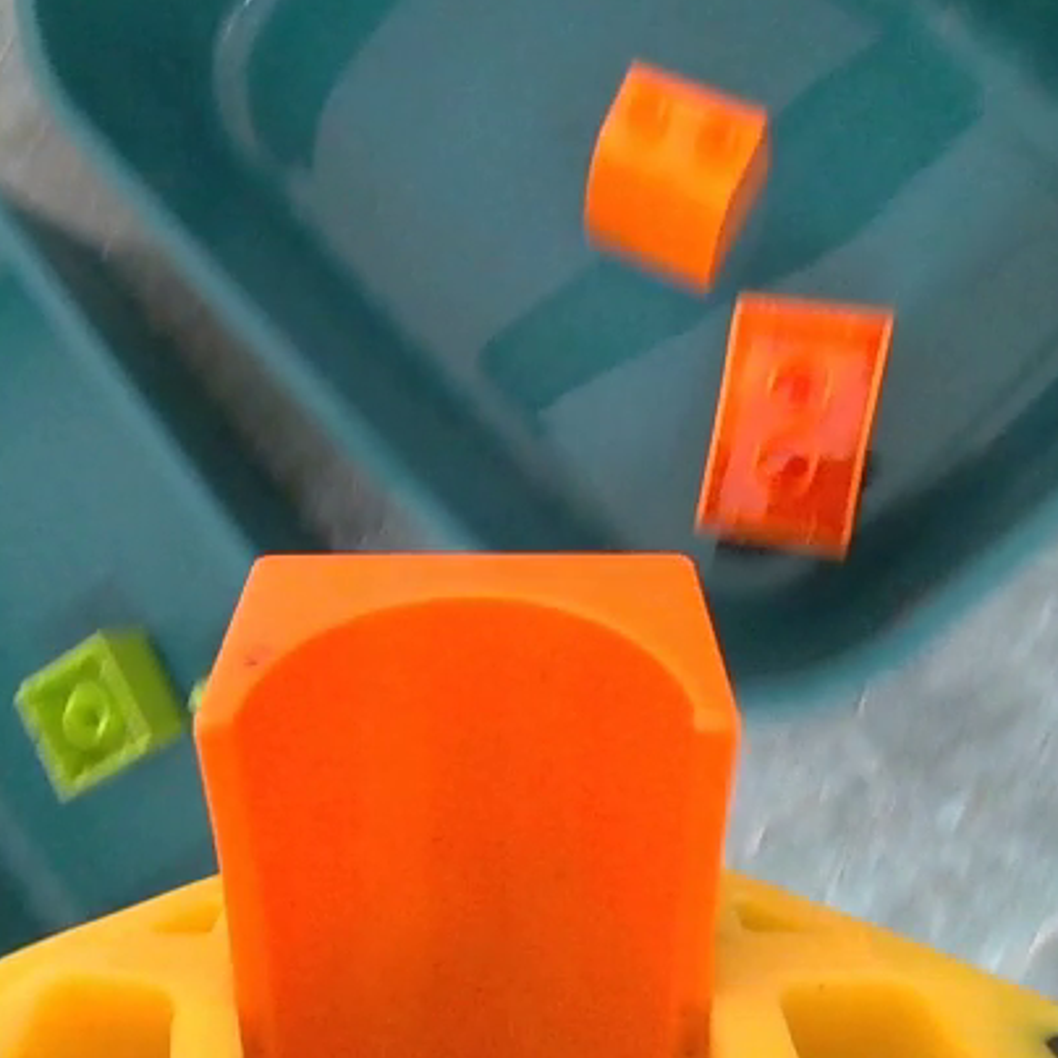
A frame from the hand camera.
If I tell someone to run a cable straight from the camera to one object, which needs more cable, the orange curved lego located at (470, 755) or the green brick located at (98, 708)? the green brick
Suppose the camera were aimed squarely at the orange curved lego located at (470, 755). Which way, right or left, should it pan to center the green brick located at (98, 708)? left
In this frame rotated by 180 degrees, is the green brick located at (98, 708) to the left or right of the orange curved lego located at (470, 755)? right
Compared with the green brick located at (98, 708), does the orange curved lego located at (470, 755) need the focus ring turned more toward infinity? no
